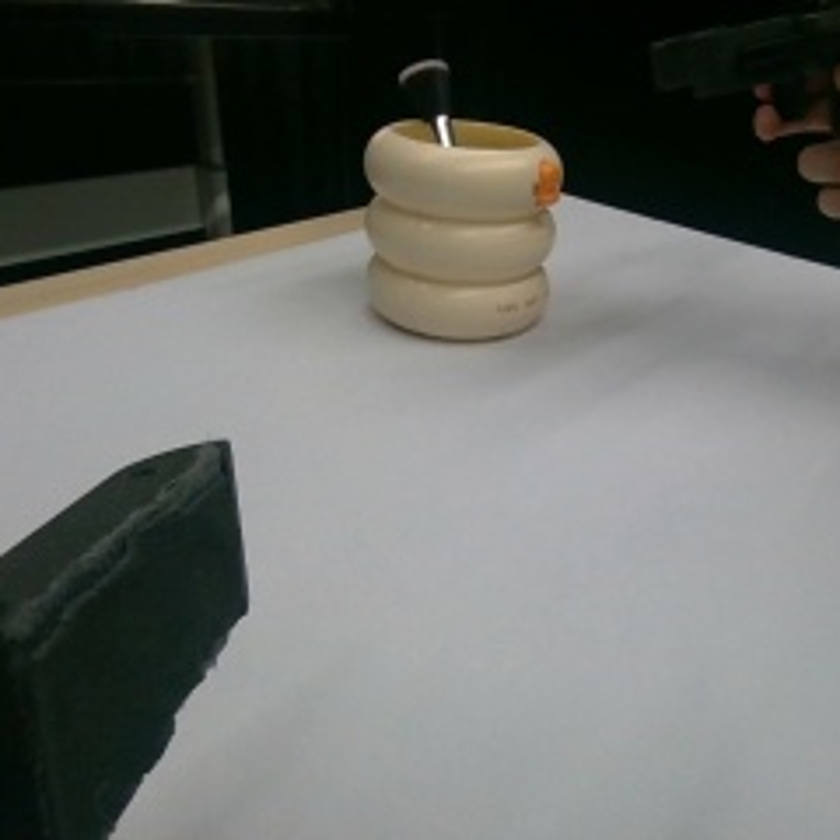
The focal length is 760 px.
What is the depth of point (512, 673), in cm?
21.9
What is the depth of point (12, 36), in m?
1.49
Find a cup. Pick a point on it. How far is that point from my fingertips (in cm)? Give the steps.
Where the fingertips would meet: pixel (608, 463), depth ≈ 11.2 cm
Cup: pixel (460, 222), depth ≈ 37.1 cm
Ahead = object depth - fingertip depth = 37.1 - 11.2 = 25.9 cm
Right of the fingertips ≈ -4.7 cm
Down from the fingertips ≈ -10.3 cm
Straight-line distance = sqrt(ahead^2 + right^2 + down^2) = sqrt(25.9^2 + (-4.7)^2 + (-10.3)^2) = 28.3 cm
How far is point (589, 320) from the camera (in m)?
0.45
